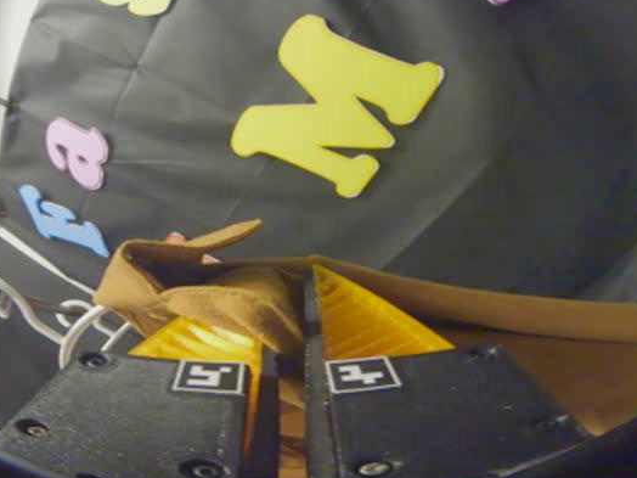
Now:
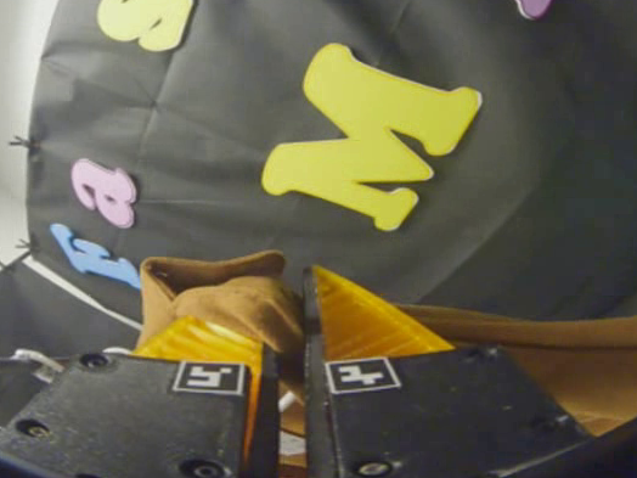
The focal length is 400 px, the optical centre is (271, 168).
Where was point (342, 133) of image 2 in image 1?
[311, 98]
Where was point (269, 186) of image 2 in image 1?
[237, 147]
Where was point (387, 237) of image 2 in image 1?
[347, 204]
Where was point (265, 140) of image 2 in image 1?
[238, 102]
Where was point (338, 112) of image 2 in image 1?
[309, 78]
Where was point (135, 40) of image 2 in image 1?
[125, 5]
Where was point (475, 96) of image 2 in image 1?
[438, 70]
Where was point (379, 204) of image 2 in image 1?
[342, 170]
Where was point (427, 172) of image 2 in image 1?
[388, 140]
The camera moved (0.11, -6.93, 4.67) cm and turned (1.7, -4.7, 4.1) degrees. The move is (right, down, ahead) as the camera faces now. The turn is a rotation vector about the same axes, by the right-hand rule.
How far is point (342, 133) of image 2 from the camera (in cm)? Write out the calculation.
Same point in image 1: (311, 98)
Lens distortion: too large to triangulate
Depth by eye: about 80.8 cm
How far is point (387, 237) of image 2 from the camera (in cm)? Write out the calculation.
Same point in image 1: (347, 204)
Lens distortion: too large to triangulate
Depth by eye: about 89.4 cm
